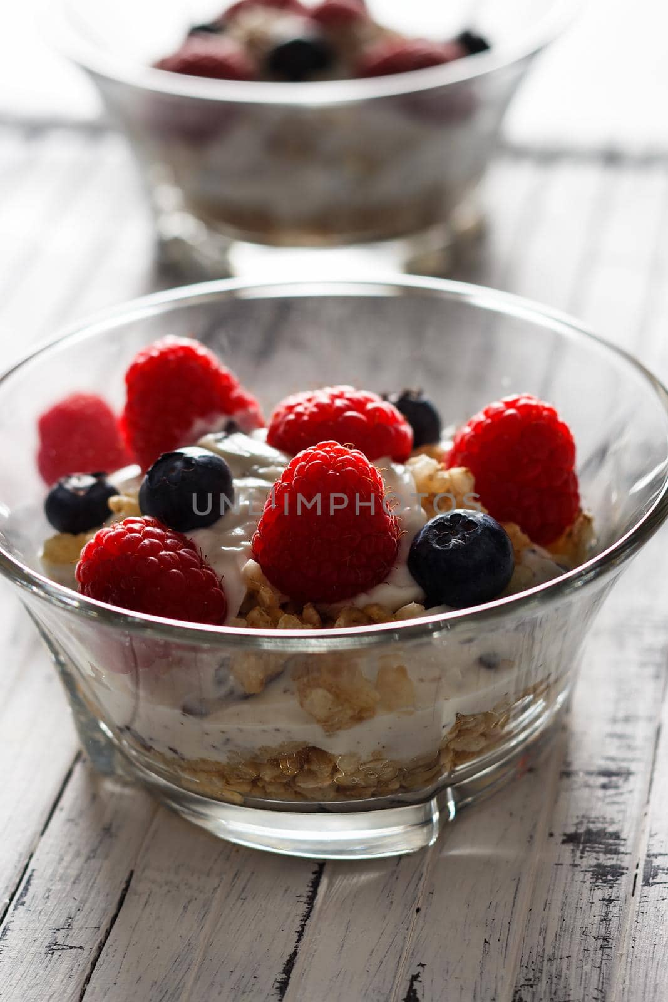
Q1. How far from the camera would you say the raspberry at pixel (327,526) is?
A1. 24.0cm

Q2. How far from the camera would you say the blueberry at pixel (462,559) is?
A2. 24.1cm

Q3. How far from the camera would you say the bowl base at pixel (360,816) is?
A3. 24.7cm

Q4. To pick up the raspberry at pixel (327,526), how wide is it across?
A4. 1.9cm

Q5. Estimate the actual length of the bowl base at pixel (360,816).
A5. 5.3cm

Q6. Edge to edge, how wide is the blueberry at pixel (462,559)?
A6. 1.4cm

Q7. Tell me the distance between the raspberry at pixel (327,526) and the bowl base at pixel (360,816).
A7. 4.1cm

